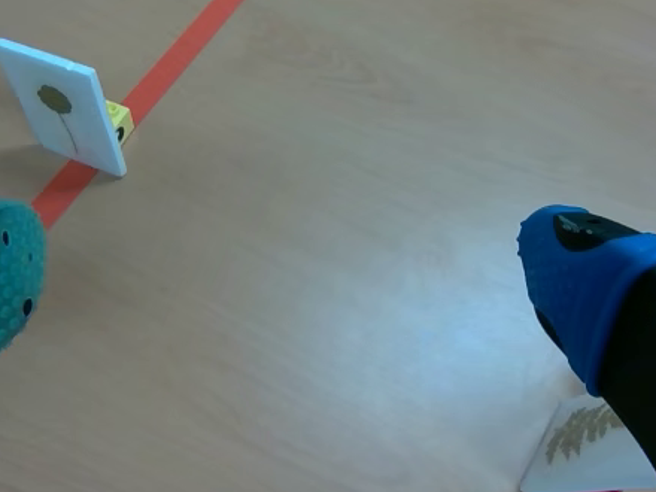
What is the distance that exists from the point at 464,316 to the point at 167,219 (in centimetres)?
18.9

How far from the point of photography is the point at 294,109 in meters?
0.405

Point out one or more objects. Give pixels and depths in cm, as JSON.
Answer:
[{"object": "feathery compound leaf", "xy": [591, 448], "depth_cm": 25.4}, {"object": "card", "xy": [63, 105], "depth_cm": 31.6}]

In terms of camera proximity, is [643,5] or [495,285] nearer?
[495,285]

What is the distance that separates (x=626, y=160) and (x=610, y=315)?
1.247 feet

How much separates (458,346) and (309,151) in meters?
0.159

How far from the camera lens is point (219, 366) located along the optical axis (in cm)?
32.3

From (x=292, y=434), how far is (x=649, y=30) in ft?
1.467

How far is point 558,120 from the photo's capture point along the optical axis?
429mm

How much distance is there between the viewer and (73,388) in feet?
1.015

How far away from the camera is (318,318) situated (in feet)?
1.120

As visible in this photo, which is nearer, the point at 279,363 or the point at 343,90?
the point at 279,363

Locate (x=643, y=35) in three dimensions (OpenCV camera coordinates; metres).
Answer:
(0.272, -0.181, 0.483)

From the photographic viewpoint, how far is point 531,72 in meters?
0.448

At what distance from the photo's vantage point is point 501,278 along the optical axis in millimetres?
366

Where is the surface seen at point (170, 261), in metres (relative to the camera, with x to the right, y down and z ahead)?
(-0.092, 0.009, 0.346)

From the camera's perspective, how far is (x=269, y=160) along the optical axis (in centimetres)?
38.5

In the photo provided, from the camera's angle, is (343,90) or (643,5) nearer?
(343,90)
